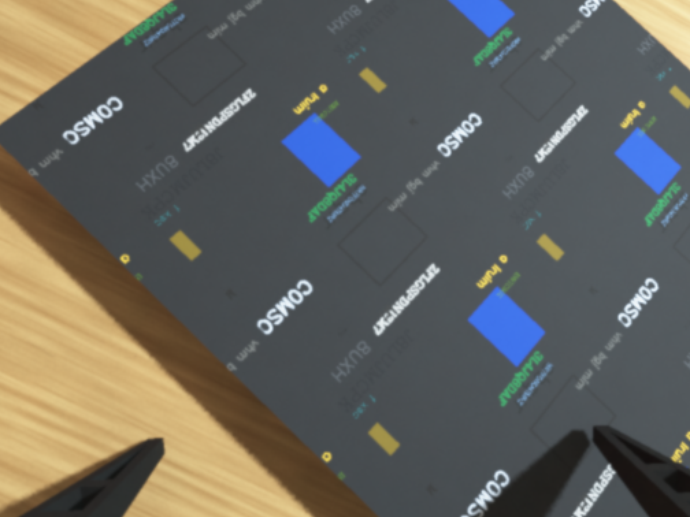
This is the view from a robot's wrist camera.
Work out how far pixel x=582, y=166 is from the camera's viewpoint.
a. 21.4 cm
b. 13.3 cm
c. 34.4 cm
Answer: b
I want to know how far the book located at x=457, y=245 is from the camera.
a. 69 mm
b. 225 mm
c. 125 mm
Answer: c
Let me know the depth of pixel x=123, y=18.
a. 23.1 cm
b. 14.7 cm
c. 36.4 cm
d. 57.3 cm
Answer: b
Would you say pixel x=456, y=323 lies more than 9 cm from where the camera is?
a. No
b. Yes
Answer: b
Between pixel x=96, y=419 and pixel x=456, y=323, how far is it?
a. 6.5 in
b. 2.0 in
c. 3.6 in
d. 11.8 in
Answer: c
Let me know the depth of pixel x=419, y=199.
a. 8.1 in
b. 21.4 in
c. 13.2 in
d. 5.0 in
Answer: d
